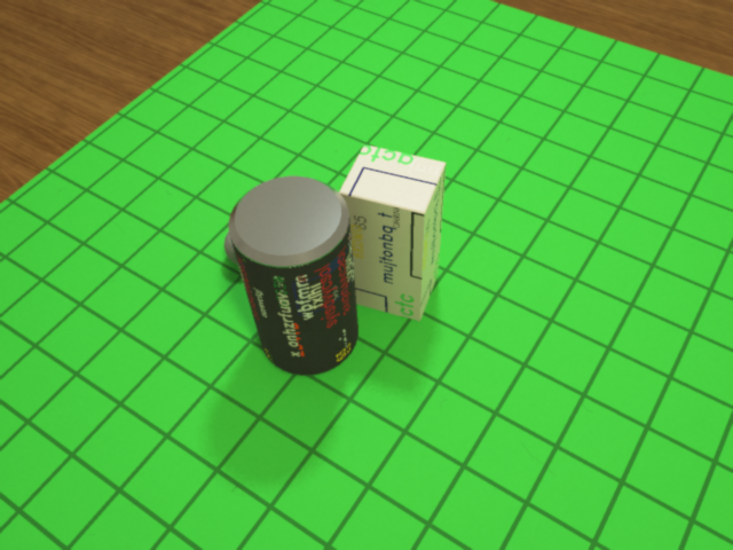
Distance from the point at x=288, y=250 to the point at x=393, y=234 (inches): 3
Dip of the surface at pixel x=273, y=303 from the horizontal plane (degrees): 90
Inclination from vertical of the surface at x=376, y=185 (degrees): 90
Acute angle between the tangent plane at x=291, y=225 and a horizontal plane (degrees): 0
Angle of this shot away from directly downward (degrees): 38
